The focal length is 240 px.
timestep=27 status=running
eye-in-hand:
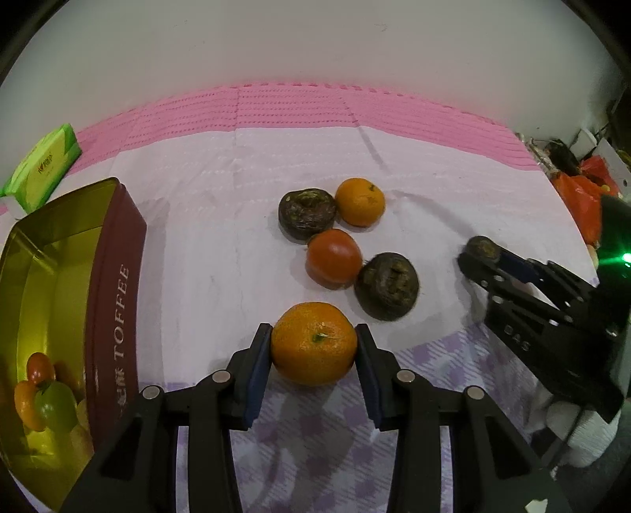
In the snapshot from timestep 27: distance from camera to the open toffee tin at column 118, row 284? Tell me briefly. It's roughly 111mm from the lens.
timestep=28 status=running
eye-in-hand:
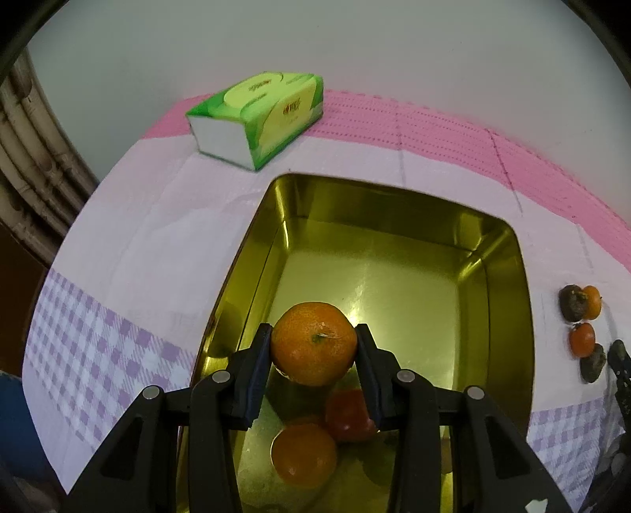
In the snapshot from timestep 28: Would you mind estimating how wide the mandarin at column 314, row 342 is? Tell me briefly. Looks like 38mm.
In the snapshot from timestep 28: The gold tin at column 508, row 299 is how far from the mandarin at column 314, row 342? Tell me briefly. It comes to 135mm.
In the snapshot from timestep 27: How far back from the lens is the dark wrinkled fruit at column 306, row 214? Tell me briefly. 157mm, roughly.
